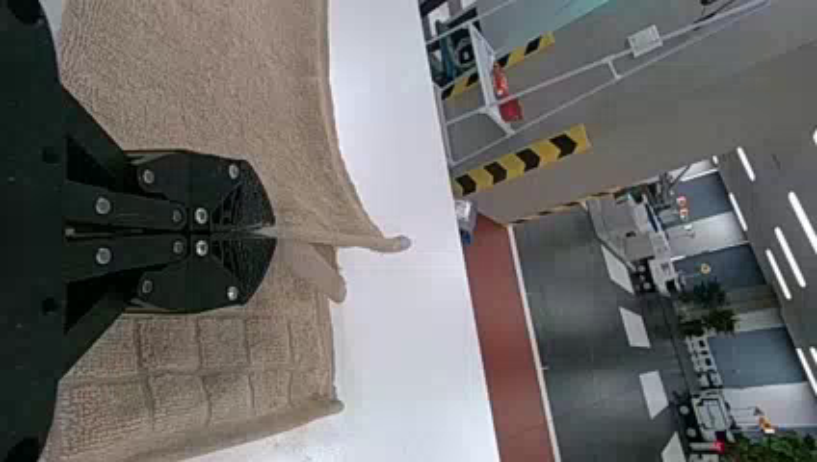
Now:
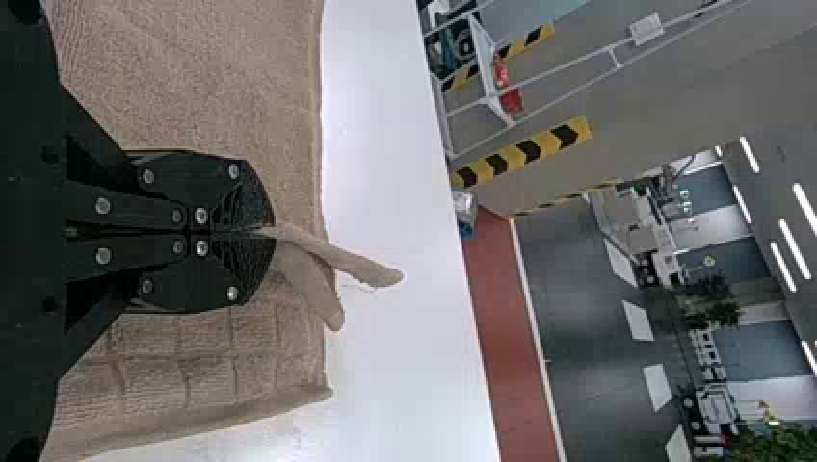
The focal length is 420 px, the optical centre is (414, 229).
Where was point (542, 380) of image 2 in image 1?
[539, 387]
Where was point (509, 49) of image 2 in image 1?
[509, 57]
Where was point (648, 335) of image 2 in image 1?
[644, 342]
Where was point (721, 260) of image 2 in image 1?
[717, 268]
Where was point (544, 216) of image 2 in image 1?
[542, 224]
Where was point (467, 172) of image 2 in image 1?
[466, 179]
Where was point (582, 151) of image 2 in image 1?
[581, 159]
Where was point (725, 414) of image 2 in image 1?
[720, 422]
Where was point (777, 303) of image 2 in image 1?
[772, 310]
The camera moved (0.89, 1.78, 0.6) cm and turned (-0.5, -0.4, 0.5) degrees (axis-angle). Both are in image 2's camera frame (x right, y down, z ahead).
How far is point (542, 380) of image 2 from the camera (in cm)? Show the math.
Match in image 1: (539, 387)
Lens distortion: small
Corrected for the turn = (539, 387) rotated by (0.5, 0.4, -0.5) degrees = (543, 382)
Parallax in y = 382 - 380 = 2 px, too small to triangulate
Depth by eye ≈ 273.1 cm
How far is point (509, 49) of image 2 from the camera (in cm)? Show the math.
Match in image 1: (509, 57)
Lens distortion: small
Corrected for the turn = (509, 57) rotated by (0.5, 0.4, -0.5) degrees = (511, 52)
Parallax in y = 52 - 49 = 3 px, too small to triangulate
Depth by eye ≈ 238.4 cm
